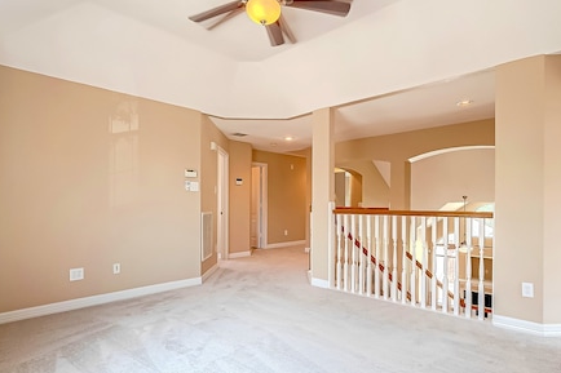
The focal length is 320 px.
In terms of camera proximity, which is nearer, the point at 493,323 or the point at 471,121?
the point at 493,323

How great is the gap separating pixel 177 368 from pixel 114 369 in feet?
1.33

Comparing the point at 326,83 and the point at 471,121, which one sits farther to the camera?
the point at 471,121

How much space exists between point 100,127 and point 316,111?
259 centimetres

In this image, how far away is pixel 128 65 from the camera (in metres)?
3.56

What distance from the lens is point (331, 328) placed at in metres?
2.73

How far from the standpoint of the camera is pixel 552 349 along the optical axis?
2235 millimetres

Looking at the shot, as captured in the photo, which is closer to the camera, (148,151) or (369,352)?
(369,352)

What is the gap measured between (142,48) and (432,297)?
13.0ft

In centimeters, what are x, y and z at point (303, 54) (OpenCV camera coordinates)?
(27, -145, 362)

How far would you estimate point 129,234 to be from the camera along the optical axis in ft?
12.6

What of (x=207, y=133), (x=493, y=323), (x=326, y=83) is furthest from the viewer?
(x=207, y=133)

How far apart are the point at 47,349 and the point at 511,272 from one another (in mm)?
3835

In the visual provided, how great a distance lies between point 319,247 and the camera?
423 centimetres

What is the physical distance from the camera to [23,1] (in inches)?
98.9

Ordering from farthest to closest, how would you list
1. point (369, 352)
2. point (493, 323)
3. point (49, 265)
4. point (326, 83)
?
point (326, 83), point (49, 265), point (493, 323), point (369, 352)

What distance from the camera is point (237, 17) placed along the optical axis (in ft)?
9.82

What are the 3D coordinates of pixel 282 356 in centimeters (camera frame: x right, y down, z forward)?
(2, 122, 221)

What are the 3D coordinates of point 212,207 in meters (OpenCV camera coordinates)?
(-1.10, 0.36, 5.35)

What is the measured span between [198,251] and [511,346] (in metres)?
3.61

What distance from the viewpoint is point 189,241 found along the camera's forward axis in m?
4.37

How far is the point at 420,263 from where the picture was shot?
11.8 ft

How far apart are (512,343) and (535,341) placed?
22 cm
